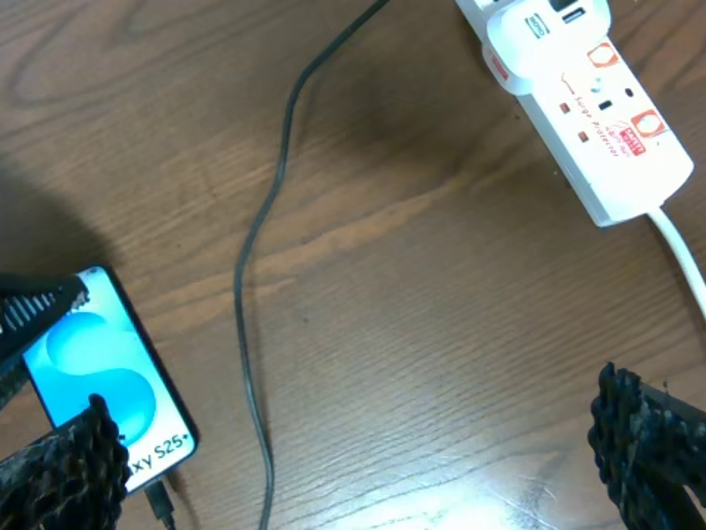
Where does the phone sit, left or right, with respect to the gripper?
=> left
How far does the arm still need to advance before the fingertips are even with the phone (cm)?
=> 21.0
